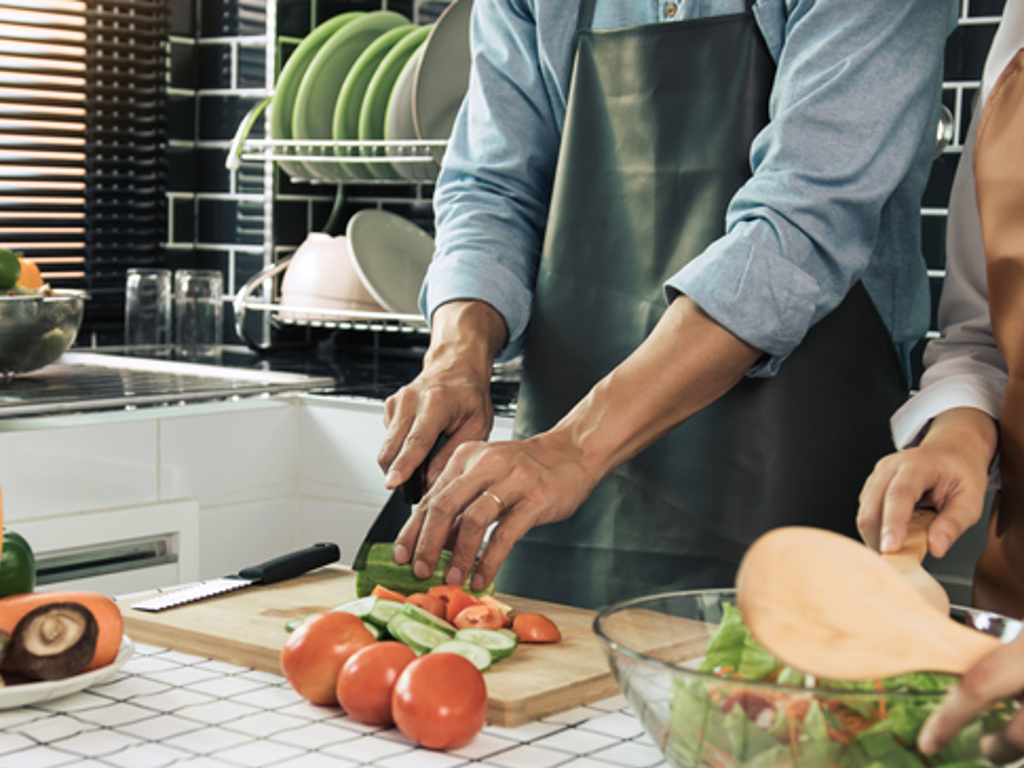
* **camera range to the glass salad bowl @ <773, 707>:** 1320 mm
